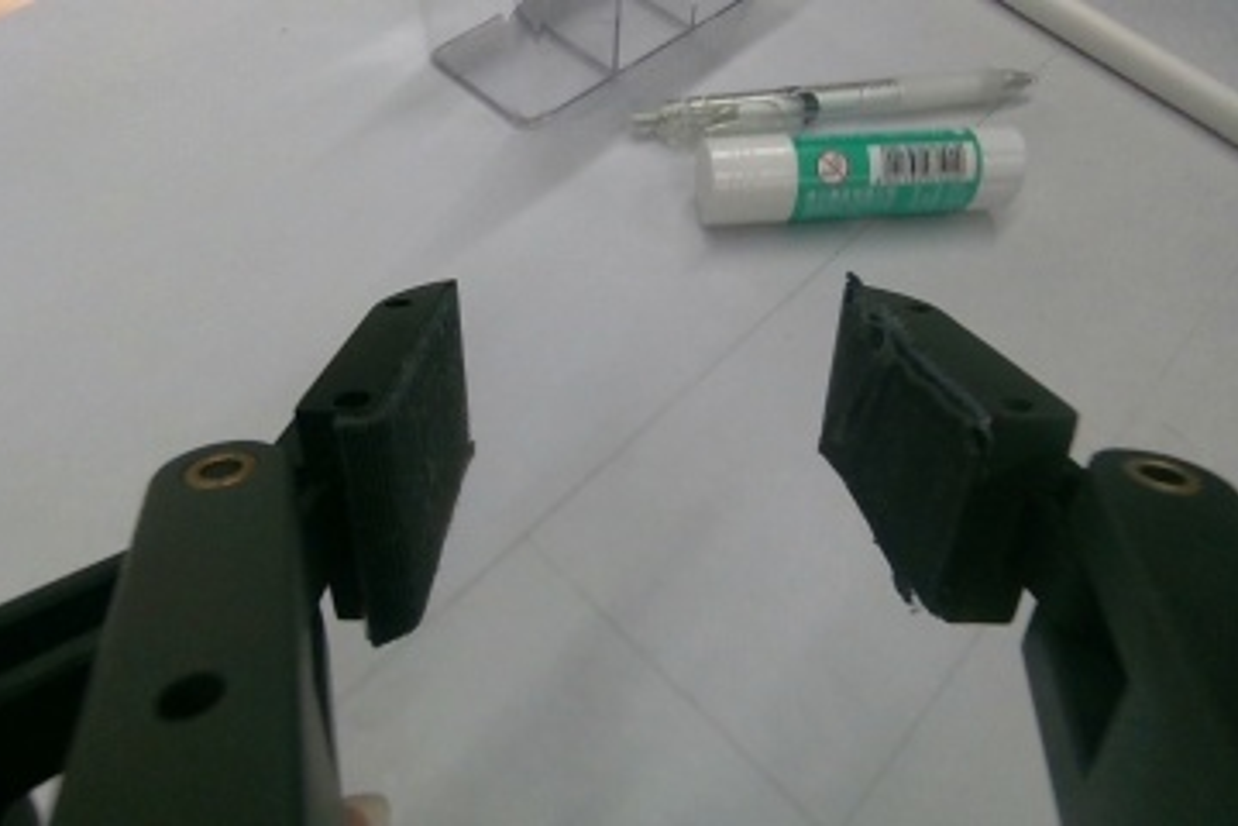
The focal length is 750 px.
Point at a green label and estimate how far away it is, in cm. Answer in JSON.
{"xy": [888, 173], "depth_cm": 21.7}
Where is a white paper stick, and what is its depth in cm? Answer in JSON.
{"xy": [1222, 111], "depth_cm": 25.4}
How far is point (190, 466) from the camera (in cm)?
7.7
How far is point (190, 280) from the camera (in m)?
0.22
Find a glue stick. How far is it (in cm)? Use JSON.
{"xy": [772, 180], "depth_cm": 21.6}
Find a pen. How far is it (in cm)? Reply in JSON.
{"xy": [778, 111], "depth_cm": 25.2}
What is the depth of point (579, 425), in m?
0.20
